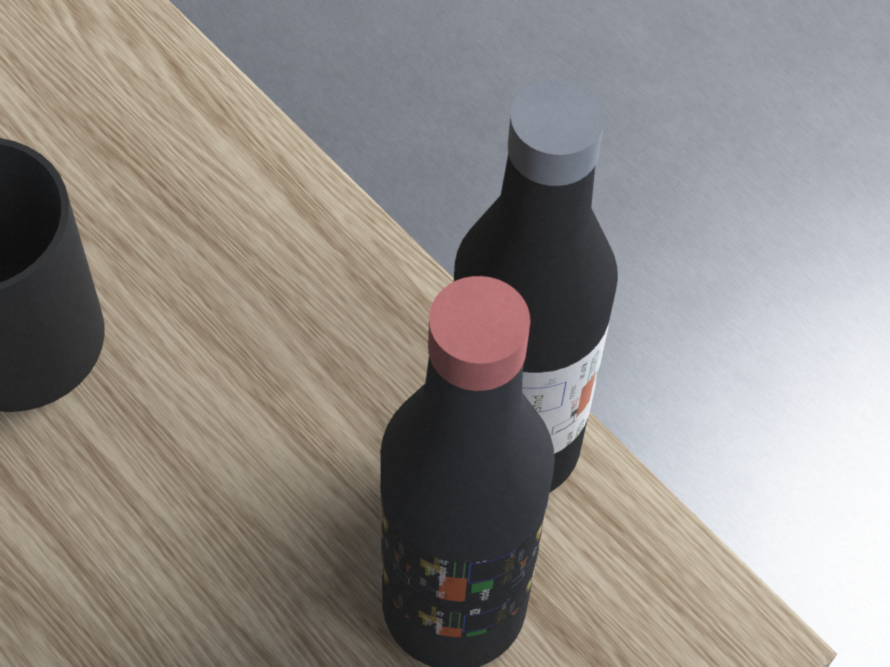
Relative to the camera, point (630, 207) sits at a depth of 66.0 in.
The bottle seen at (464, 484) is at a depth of 21.8 in.
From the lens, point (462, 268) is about 24.2 in away.
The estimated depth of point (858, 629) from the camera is 57.6 in.
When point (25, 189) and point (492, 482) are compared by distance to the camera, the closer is point (492, 482).
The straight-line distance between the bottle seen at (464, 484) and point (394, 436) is 1.3 in.
